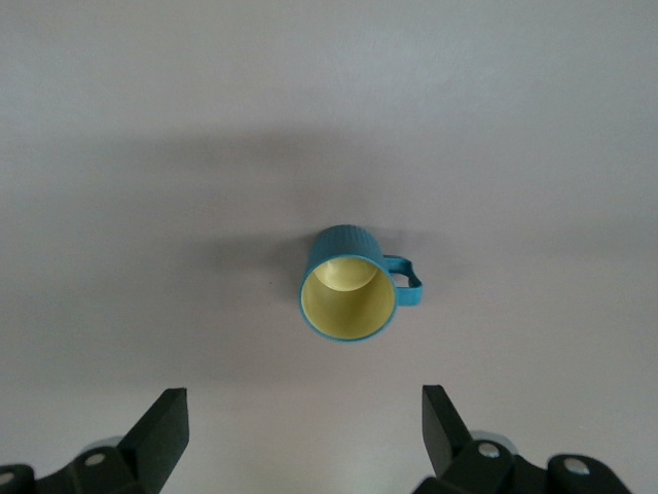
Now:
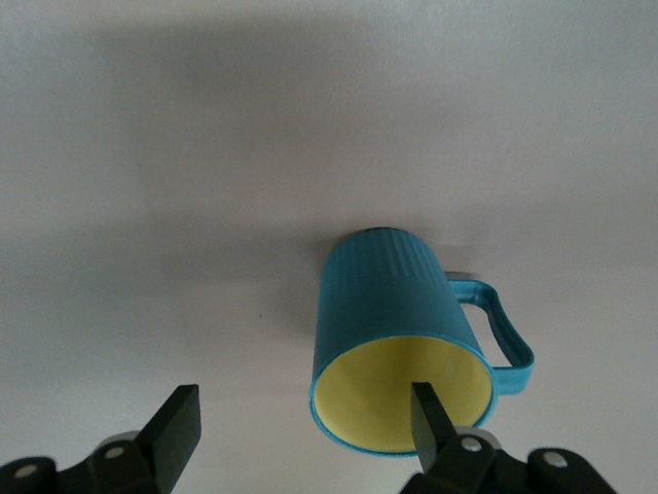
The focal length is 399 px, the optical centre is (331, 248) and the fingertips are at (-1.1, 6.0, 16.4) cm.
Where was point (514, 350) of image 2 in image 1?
[413, 283]
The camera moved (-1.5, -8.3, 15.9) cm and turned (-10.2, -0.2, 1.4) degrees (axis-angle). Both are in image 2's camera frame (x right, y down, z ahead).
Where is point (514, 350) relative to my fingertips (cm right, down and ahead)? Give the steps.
In image 1: (413, 283)
Lens distortion: small
Without the rotation = (413, 283) rotated by (10.2, 0.2, -1.4) degrees = (414, 210)
Shift in y = 210 - 350 = -140 px
Pixels from centre = 210 - 248 = -38 px
Depth = (focal length * move down - pixels from centre * move ahead) / shift = (399 * (-8.3) - (-38) * 15.9) / (-140) = (-3311.7 - (-604.2)) / (-140) = -2707.5 / (-140) = 19.3 cm
Right of the camera = (x - centre x) * depth / focal length = (514 - 331) * 19.3 / 399 = 8.9 cm
Down from the camera = (y - centre y) * depth / focal length = (350 - 248) * 19.3 / 399 = 4.9 cm
From the fingertips = (right, down, depth) - fingertips = (8.9, 4.9, 19.3) - (-1.1, 6.0, 16.4) = (10.0, -1.1, 2.9) cm
If I closed now, would that point be between the fingertips? no
